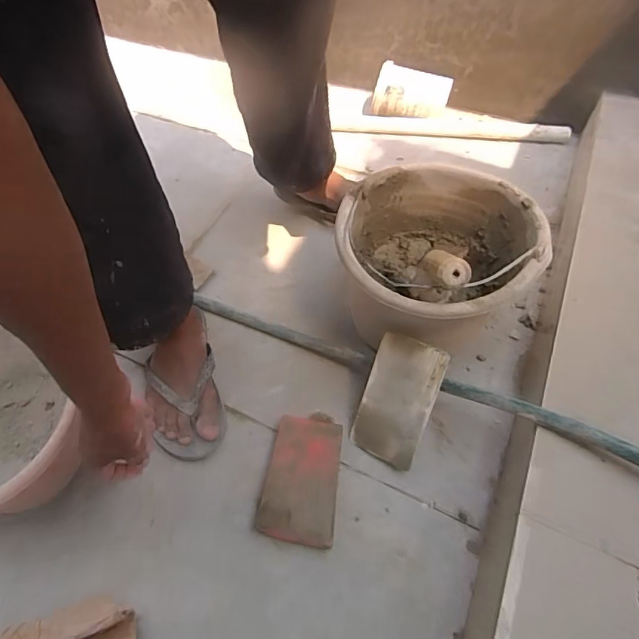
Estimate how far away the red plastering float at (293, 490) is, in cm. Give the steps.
Opposite edges: (317, 413), (293, 544)
Real span ≈ 16.9 cm
Span in pixels = √((317 − 293)² + (544 − 413)²) = 133 px
Focal length ≈ 480 px
Depth = focal length × real span / span in pixels = 480 × 16.9 / 133 = 61.0 cm
